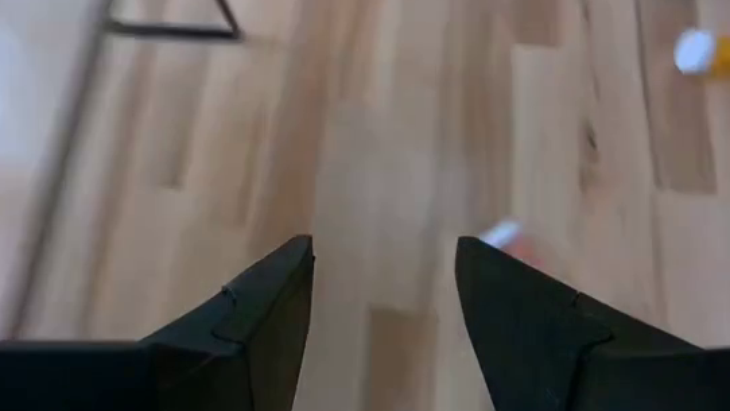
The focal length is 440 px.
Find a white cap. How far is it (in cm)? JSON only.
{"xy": [695, 43], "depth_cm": 28.7}
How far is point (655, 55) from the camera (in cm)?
30.6
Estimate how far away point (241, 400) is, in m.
0.05
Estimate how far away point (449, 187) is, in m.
0.29
